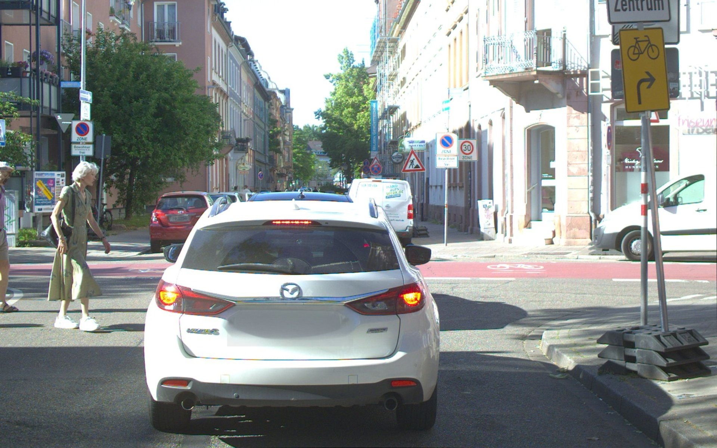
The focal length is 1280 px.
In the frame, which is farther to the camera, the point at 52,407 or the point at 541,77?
the point at 541,77

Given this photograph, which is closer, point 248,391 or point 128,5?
point 248,391

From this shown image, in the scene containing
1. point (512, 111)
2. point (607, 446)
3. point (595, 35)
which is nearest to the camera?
point (607, 446)

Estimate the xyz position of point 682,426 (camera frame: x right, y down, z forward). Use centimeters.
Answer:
(200, 126, 785)

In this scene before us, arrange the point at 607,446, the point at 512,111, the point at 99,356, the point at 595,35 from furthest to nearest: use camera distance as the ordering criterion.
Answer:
the point at 512,111, the point at 595,35, the point at 99,356, the point at 607,446

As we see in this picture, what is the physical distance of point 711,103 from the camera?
30.1 metres

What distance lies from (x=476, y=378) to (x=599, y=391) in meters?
1.13

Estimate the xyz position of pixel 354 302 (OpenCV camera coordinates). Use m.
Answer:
(-0.01, 0.47, 7.22)

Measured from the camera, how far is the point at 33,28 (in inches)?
1670

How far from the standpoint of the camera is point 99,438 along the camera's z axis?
7.97m

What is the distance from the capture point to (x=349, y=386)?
717 cm

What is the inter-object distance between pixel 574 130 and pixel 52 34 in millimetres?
21586

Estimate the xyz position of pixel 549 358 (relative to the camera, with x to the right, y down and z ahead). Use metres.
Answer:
(1.80, 1.28, 11.88)

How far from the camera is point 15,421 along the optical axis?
857 centimetres

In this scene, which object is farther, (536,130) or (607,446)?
(536,130)

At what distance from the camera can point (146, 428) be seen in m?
8.01

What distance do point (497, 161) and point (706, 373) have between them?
29.5 metres

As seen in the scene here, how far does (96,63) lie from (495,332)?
3235cm

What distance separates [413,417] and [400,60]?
68837 mm

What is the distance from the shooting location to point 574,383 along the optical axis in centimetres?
1034

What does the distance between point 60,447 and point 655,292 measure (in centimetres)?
1206

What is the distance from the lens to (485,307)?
16.1 m

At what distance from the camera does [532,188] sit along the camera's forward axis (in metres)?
32.7
